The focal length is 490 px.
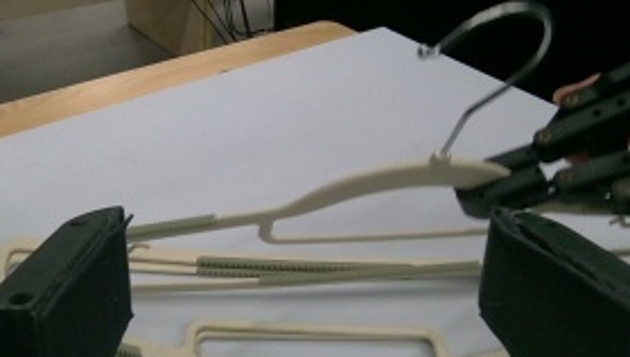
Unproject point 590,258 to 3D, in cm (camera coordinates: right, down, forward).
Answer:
(4.2, 1.3, 8.1)

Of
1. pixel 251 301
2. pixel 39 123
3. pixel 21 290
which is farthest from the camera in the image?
pixel 39 123

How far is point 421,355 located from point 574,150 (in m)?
0.142

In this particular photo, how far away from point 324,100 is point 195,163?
17.7 centimetres

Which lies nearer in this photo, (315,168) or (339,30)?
(315,168)

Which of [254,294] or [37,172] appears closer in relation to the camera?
[254,294]

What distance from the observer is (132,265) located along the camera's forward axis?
0.314m

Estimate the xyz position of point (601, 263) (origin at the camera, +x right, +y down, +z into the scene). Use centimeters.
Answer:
(4.3, 1.3, 8.0)

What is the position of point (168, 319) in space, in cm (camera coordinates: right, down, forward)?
(-9.1, 8.7, 28.9)

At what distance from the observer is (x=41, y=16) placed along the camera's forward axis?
2.010 m

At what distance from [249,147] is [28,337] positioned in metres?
0.388

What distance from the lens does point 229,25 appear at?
6.166ft

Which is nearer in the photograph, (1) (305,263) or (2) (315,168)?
(1) (305,263)

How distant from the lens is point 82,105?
0.495 metres

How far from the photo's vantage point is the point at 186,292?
1.006ft

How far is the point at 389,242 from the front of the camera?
1.232 feet

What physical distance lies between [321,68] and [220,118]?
0.168 metres

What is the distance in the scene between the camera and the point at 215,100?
502 millimetres

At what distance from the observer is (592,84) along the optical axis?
0.262 meters

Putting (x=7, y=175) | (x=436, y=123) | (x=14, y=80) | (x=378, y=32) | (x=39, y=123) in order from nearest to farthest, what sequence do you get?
(x=7, y=175)
(x=39, y=123)
(x=436, y=123)
(x=378, y=32)
(x=14, y=80)

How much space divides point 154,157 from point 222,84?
0.147m

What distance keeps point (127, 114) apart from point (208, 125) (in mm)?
80

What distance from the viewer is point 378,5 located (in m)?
1.359
